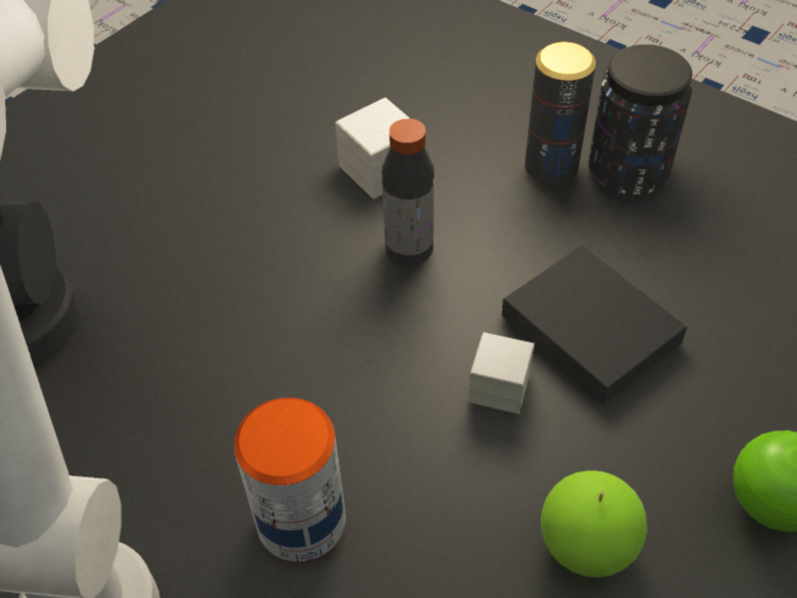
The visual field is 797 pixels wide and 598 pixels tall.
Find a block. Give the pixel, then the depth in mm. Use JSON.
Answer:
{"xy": [500, 373], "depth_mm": 758}

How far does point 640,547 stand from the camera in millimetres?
665

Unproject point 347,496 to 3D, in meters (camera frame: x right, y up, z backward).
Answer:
(-0.039, -0.151, -0.740)

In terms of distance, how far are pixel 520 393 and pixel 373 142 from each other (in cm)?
29.1

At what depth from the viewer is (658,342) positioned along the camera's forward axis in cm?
79.6

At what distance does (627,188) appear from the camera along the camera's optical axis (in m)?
0.93

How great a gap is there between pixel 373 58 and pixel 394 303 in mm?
355

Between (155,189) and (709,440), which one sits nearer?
(709,440)

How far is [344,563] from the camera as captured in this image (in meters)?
0.70

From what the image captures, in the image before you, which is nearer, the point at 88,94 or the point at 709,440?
the point at 709,440

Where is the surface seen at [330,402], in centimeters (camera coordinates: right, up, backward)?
(-5.6, -8.4, -79.5)

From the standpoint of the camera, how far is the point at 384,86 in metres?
1.05

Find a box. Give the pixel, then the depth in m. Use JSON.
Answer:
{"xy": [593, 323], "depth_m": 0.810}

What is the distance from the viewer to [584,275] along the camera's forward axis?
844 mm

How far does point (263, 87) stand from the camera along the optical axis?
105.7cm

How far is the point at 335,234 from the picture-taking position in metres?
0.92

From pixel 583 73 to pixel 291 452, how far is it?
43.8cm

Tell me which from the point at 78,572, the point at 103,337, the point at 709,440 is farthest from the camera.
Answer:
the point at 103,337

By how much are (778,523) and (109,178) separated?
68.5cm
